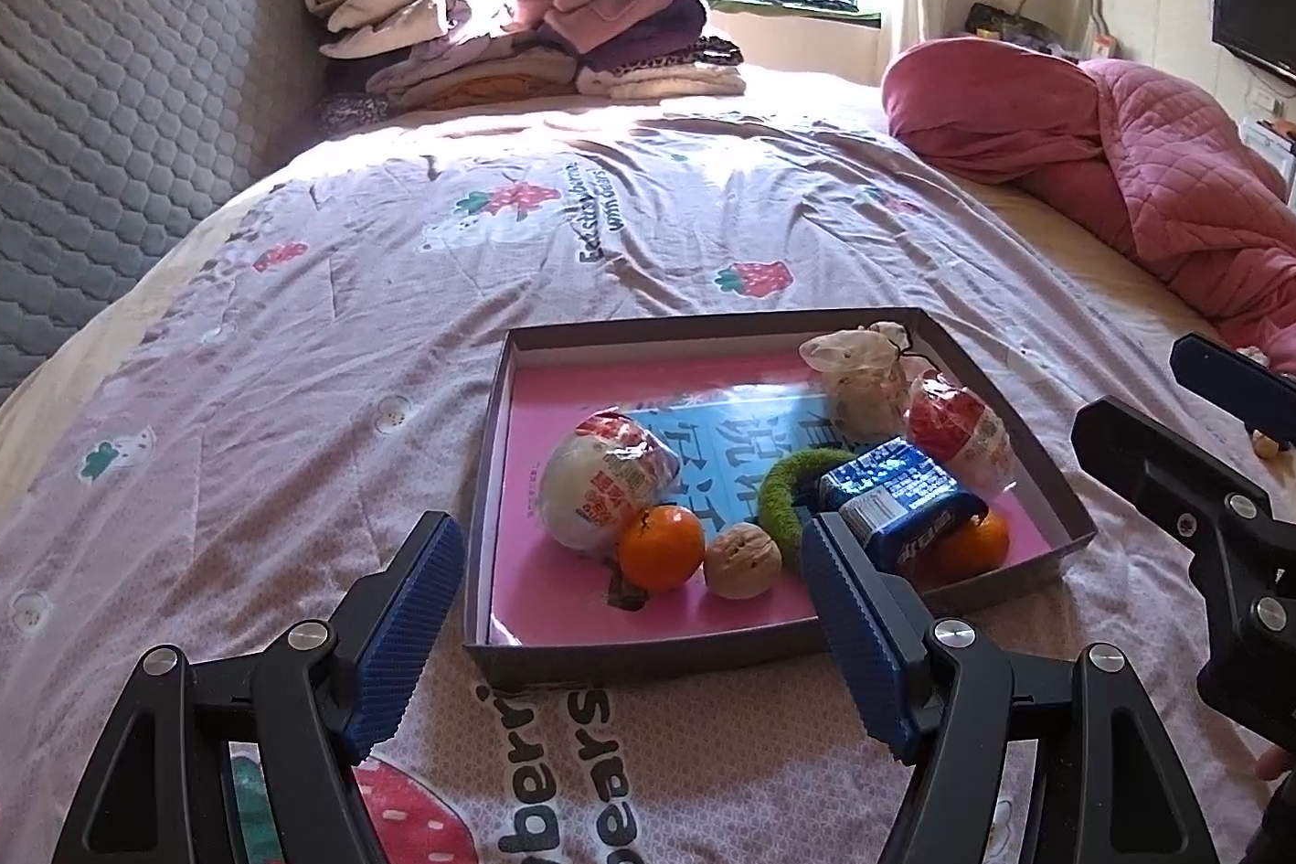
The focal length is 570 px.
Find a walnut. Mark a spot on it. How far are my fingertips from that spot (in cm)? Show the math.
Where the fingertips would meet: at (637, 518), depth ≈ 13.1 cm
Walnut: at (743, 560), depth ≈ 22.0 cm
Ahead = object depth - fingertip depth = 22.0 - 13.1 = 8.9 cm
Right of the fingertips ≈ 4.3 cm
Down from the fingertips ≈ 4.3 cm
Distance = √(ahead² + right² + down²) = √(8.9² + 4.3² + 4.3²) = 10.8 cm
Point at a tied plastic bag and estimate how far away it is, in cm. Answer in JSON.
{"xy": [857, 371], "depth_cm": 30.7}
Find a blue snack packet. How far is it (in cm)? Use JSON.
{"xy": [898, 499], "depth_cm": 21.8}
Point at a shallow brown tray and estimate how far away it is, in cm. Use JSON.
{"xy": [638, 659], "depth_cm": 19.1}
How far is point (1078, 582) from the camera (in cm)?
21.8
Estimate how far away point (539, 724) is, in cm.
18.6
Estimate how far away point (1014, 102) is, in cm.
65.8
